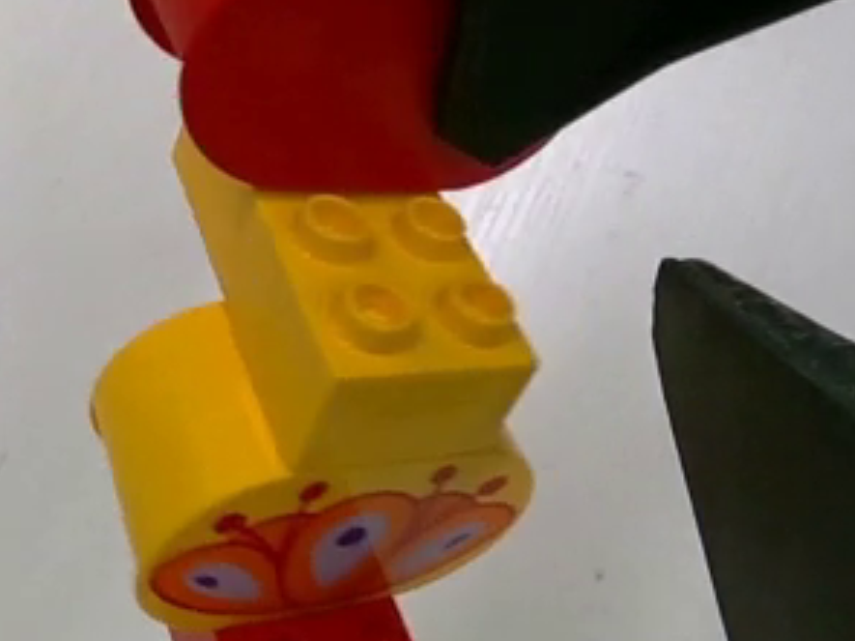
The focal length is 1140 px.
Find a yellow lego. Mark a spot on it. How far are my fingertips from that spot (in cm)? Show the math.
Where the fingertips would meet: pixel (308, 285), depth ≈ 14.9 cm
Yellow lego: pixel (381, 340), depth ≈ 14.0 cm
Forward = object depth - fingertip depth = 14.0 - 14.9 = -0.9 cm
Right of the fingertips ≈ 0.9 cm
Down from the fingertips ≈ 0.6 cm
Straight-line distance = √(forward² + right² + down²) = √((-0.9)² + 0.9² + 0.6²) = 1.4 cm
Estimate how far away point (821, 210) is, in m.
0.389
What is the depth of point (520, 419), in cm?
38.4
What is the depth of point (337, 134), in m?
0.152
